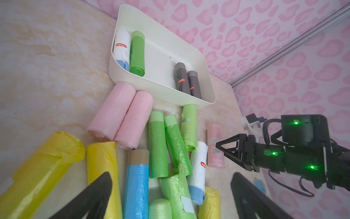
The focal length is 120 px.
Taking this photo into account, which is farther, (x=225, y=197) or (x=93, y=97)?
(x=225, y=197)

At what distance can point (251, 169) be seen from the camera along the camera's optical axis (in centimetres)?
30.7

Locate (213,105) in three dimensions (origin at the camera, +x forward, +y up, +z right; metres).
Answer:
(0.565, 0.016, 0.195)

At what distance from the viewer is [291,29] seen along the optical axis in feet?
1.819

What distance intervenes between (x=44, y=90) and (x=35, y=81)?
2.1 centimetres

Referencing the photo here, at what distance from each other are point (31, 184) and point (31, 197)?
0.013 metres

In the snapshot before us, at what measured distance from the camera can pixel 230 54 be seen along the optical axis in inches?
25.18

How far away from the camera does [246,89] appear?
2.531 ft

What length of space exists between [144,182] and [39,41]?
35.3cm

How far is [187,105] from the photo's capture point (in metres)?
0.401

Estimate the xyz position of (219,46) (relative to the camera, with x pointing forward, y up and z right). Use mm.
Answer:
(595, 284, 239)

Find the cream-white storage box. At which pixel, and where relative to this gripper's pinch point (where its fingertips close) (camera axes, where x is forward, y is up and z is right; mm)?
(160, 89), offset (232, 100, -28)

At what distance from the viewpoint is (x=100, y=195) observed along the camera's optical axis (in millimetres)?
80

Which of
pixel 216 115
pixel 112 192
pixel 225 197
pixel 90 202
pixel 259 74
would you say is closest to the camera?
pixel 90 202

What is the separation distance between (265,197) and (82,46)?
0.421 m

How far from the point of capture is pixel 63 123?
0.749 feet

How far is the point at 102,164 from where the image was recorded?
0.202 meters

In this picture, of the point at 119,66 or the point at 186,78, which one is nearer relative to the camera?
the point at 119,66
